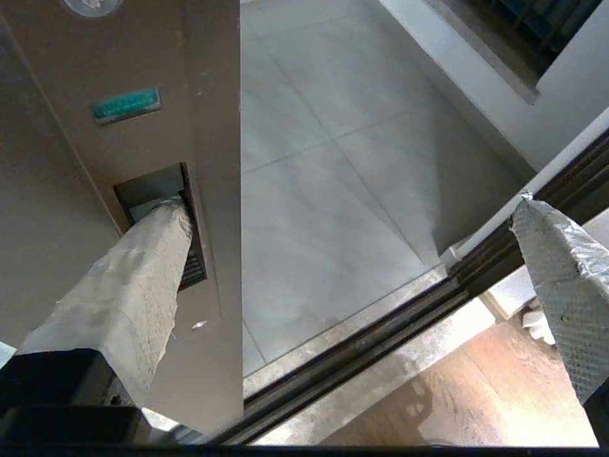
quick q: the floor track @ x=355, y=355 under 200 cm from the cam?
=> Yep.
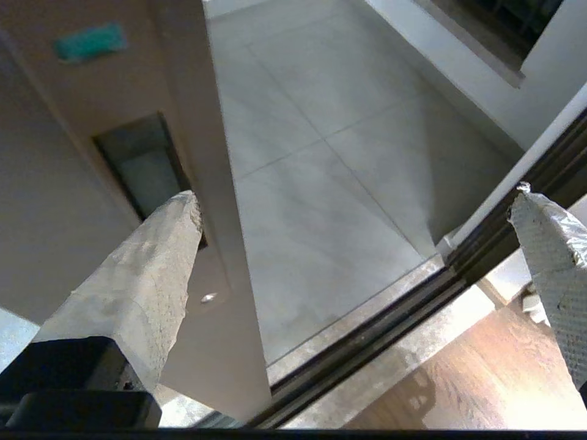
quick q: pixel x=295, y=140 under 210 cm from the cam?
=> Yep.
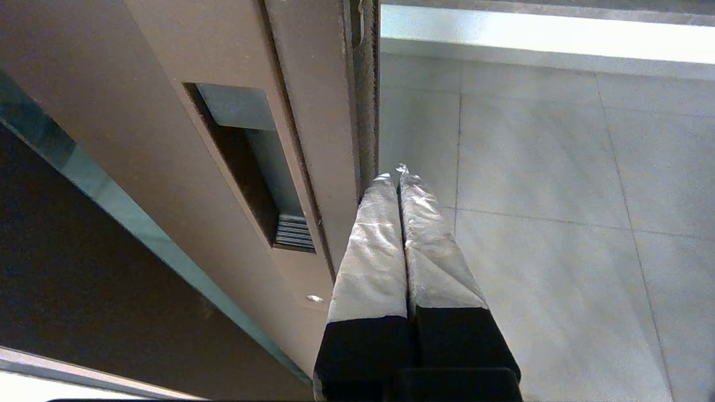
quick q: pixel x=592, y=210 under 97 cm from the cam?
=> Nope.
